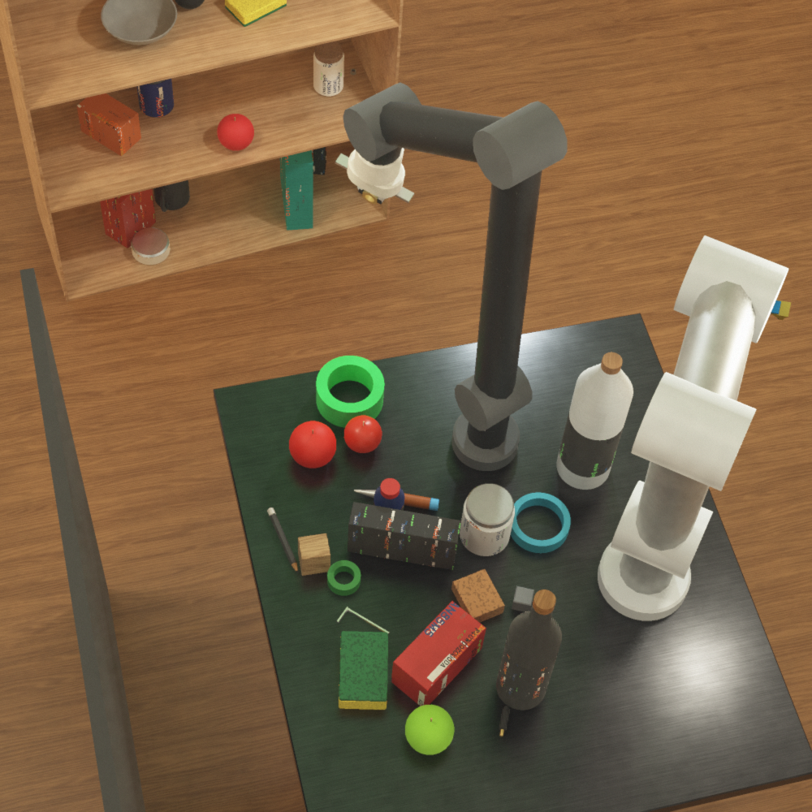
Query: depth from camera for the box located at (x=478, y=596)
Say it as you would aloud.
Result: Two hundred fifty-six centimetres
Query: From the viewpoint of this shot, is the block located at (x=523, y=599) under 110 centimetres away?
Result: Nope
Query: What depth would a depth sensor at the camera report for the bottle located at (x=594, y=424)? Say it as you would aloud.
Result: Two hundred fifty-three centimetres
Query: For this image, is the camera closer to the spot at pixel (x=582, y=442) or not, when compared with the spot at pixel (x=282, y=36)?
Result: Yep
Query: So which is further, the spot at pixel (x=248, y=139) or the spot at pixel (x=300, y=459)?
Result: The spot at pixel (x=248, y=139)
